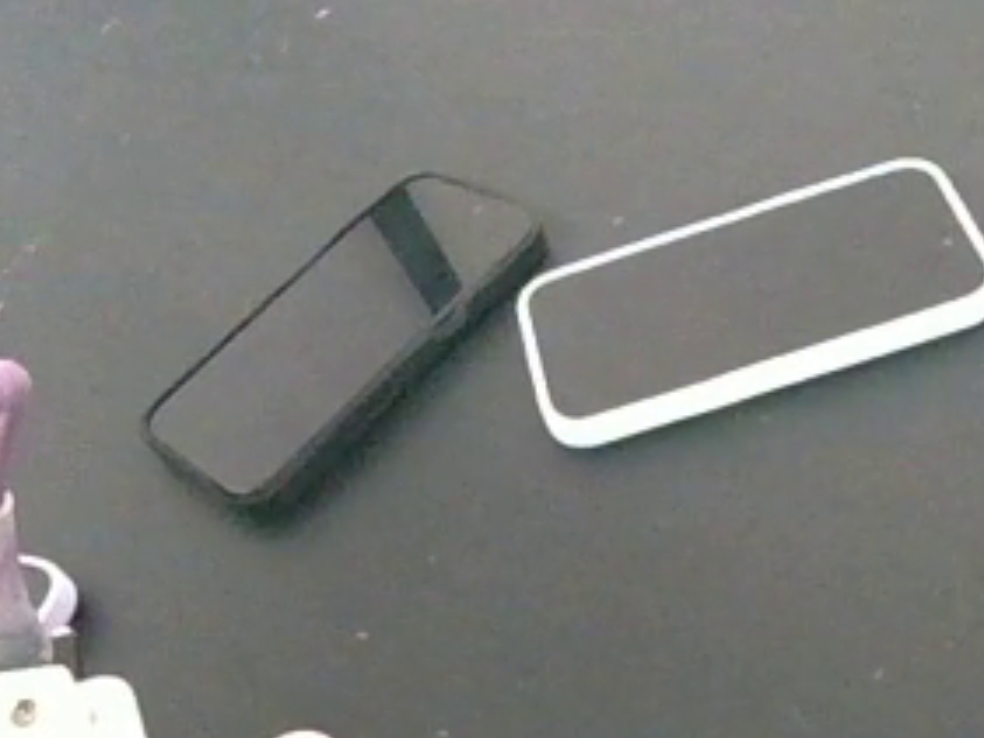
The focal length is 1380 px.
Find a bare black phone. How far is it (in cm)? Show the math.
Location: (341, 341)
Edge pixels: (195, 480), (492, 193)
Apparent span = √((492 - 195)² + (480 - 193)²) = 413 px
Physical span ≈ 15.0 cm
Depth = focal length · physical span / apparent span = 1380 · 15.0 / 413 = 50.1 cm
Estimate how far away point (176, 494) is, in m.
0.467
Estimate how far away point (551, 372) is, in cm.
44.6
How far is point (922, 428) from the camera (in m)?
0.414
